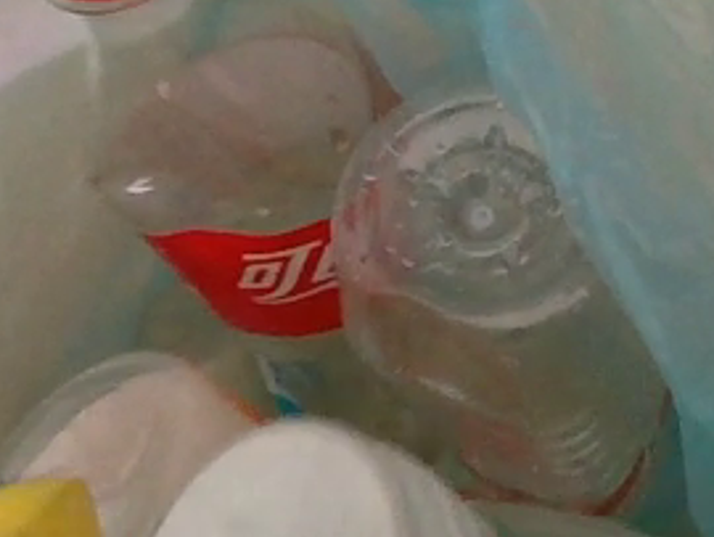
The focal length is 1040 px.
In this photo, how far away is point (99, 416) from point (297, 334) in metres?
0.070

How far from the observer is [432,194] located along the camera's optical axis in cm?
19.8

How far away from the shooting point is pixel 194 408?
0.184 m

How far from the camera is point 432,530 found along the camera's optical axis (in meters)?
0.123

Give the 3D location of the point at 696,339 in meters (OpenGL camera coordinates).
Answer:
(0.055, -0.012, -0.167)

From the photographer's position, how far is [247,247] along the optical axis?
0.227 metres

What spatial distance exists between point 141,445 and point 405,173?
6.9 cm

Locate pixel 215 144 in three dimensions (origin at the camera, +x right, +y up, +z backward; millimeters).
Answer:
(-29, 26, -217)

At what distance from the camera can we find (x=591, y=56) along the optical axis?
175 millimetres

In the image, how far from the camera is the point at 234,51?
8.20 inches

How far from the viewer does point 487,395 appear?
0.195m

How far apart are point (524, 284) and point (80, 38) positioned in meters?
0.111

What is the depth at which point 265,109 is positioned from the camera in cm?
21.6

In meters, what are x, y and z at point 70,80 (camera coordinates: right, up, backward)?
(-0.064, 0.042, -0.234)

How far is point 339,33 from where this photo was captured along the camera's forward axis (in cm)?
21.0
